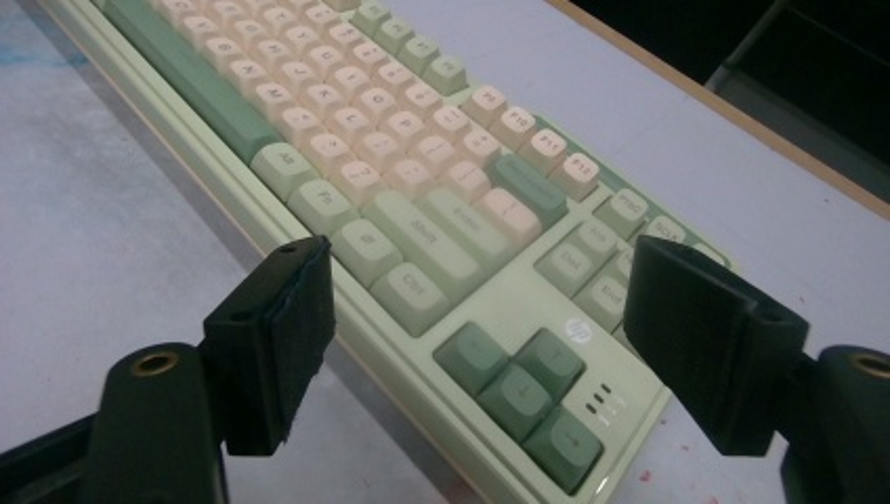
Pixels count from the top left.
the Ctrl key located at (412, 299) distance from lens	5.9 inches
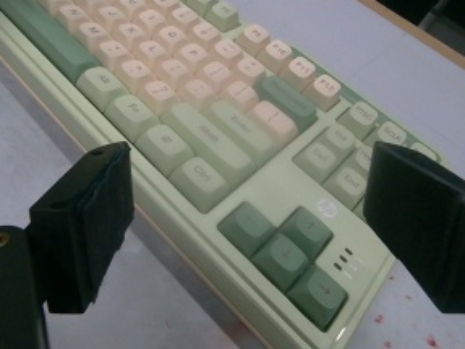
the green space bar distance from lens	7.2 inches
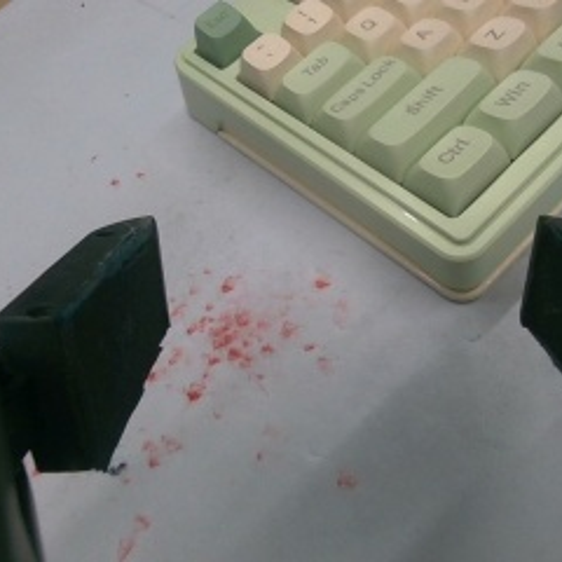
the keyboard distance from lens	5.4 inches
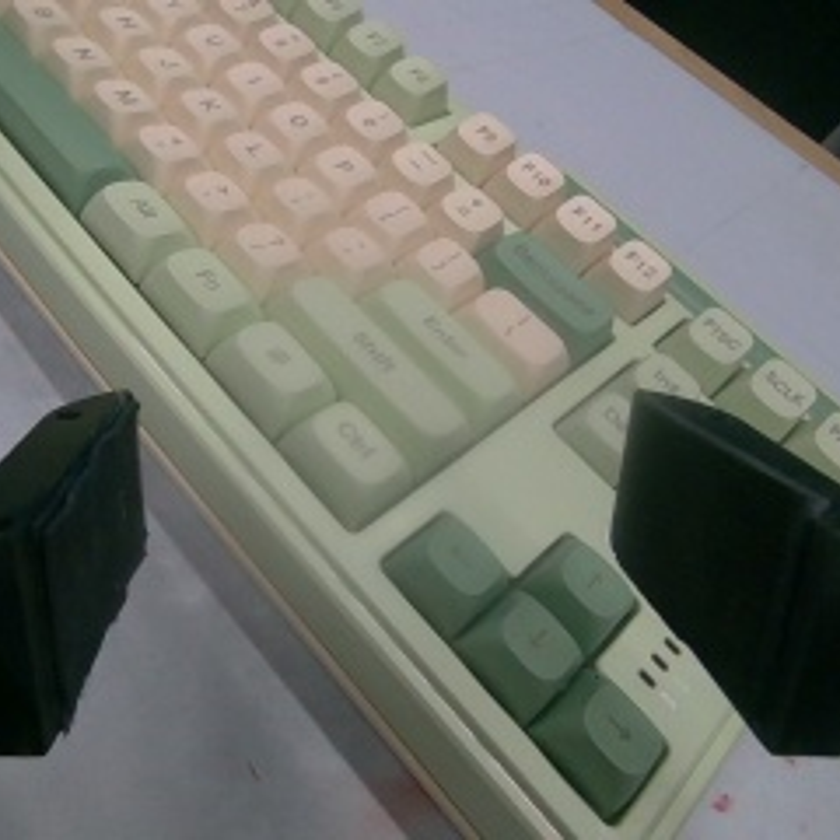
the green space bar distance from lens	6.8 inches
